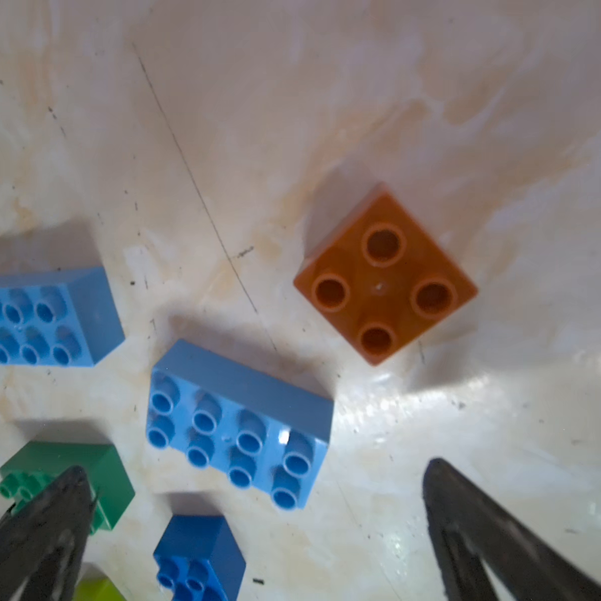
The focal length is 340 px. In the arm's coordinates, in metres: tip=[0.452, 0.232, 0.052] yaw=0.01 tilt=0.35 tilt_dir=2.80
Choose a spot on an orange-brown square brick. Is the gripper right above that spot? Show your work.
Orange-brown square brick: at (384, 275)
Spot straight below the gripper: (275, 437)
Offset right in the image ≈ 0.027 m
Offset up in the image ≈ 0.055 m
Image right, in the arm's axes = (cos(yaw), sin(yaw)) = (cos(0.01), sin(0.01)) = (1.000, 0.010)
Image up, in the arm's axes = (-sin(yaw), cos(yaw)) = (-0.010, 1.000)
Move = offset right × image right + offset up × image up = 0.027 × (1.000, 0.010) + 0.055 × (-0.010, 1.000) = (0.026, 0.055) m
Goal = tip + move = (0.452, 0.232) + (0.026, 0.055) = (0.478, 0.287) m
Length of the move = √(0.026² + 0.055²) = 0.061 m
Lined up (within 0.02 m)? 0.061 ≥ 0.02, so no
